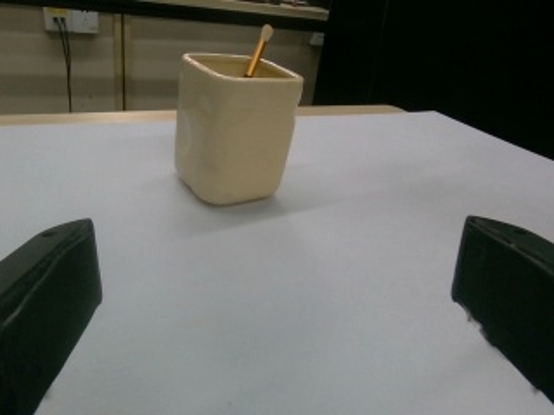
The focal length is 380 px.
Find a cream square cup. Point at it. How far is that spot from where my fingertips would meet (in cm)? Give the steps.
Where the fingertips would meet: at (274, 229), depth ~ 11.2 cm
Cream square cup: at (234, 130), depth ~ 28.0 cm
Forward = object depth - fingertip depth = 28.0 - 11.2 = 16.8 cm
Right of the fingertips ~ -1.3 cm
Down from the fingertips ~ -6.4 cm
Distance = sqrt(forward**2 + right**2 + down**2) = sqrt(16.8**2 + (-1.3)**2 + (-6.4)**2) = 18.0 cm
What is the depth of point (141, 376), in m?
0.182
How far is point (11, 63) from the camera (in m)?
1.230
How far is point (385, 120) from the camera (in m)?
0.617
